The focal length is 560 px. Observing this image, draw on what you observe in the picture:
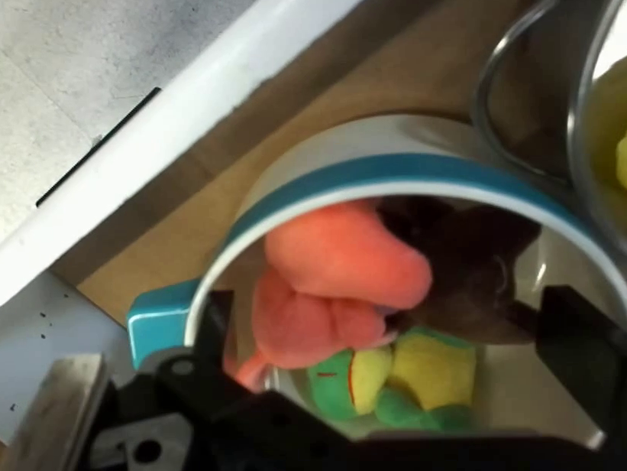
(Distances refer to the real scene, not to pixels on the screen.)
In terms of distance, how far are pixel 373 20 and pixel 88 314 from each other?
162mm

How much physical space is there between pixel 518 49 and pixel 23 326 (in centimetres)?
19.4

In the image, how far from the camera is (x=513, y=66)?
17.0cm

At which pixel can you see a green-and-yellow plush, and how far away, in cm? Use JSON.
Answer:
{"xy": [431, 369], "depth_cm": 20.3}

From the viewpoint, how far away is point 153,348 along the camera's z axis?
172 mm

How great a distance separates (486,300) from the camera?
0.163 m

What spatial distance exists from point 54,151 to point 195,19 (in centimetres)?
28.3

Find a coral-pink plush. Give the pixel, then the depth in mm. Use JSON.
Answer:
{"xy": [344, 258], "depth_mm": 150}

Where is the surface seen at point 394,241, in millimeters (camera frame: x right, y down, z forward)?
(22, 2, 156)

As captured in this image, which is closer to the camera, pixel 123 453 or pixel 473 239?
pixel 123 453

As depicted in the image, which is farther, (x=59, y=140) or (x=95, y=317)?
(x=59, y=140)

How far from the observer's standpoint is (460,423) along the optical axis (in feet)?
0.660

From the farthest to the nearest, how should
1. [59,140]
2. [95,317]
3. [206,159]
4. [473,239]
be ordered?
[59,140] → [95,317] → [206,159] → [473,239]

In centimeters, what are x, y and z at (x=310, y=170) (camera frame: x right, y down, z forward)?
(-0.1, -1.8, 15.1)

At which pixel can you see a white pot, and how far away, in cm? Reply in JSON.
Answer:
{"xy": [413, 168], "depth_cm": 13.5}

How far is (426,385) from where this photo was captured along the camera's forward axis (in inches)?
8.04

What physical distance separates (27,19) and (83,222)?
683 mm

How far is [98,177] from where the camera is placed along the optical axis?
12.5cm

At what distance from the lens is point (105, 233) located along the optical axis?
0.217 metres

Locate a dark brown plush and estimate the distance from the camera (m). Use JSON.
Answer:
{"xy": [467, 277], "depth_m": 0.162}

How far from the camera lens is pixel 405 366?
20.4 centimetres
